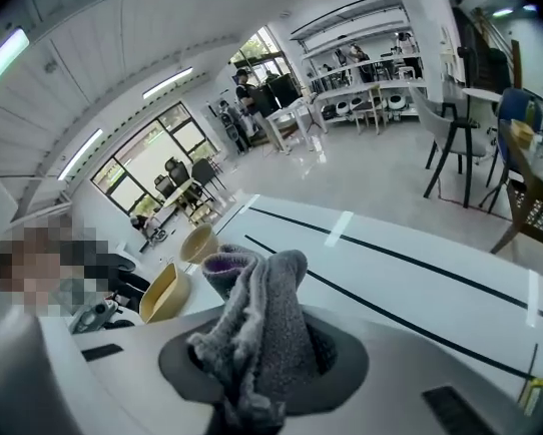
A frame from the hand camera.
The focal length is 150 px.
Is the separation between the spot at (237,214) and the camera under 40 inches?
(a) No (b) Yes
b
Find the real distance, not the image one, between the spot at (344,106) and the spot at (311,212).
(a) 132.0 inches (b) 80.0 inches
a
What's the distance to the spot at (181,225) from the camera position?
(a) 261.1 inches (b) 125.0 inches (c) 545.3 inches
b
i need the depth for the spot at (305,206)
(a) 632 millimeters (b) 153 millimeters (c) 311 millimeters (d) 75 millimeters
c
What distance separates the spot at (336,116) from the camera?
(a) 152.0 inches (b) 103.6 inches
b
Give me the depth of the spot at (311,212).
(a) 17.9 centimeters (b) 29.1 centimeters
b
